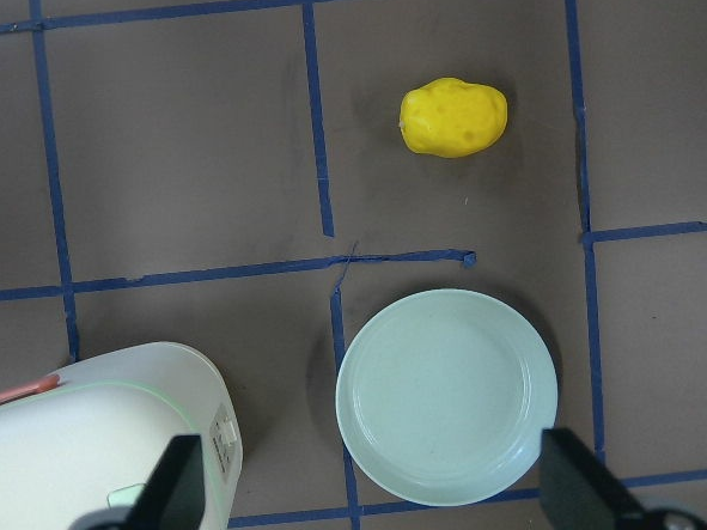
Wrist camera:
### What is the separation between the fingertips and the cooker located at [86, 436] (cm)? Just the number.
24.6

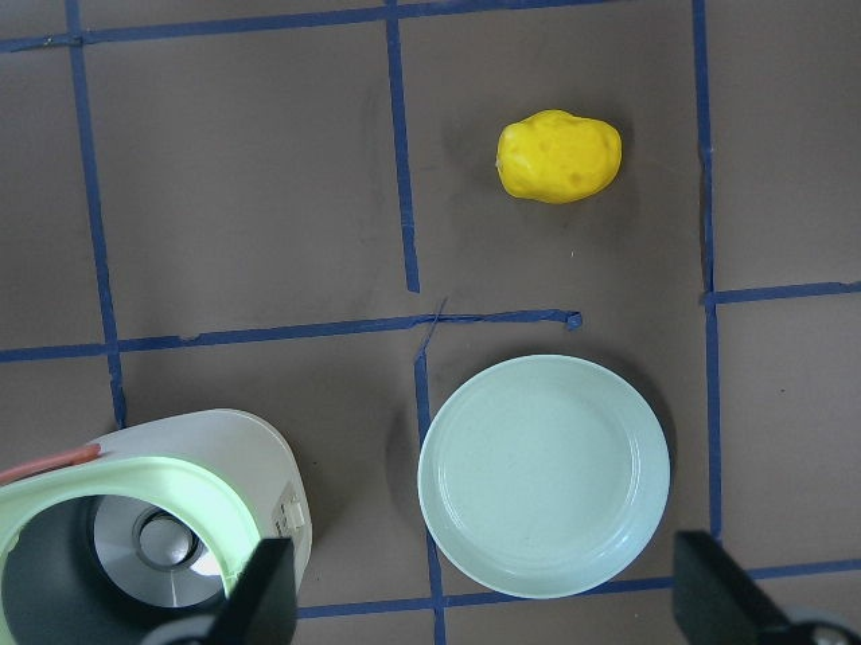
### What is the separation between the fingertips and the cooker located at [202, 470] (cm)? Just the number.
24.0

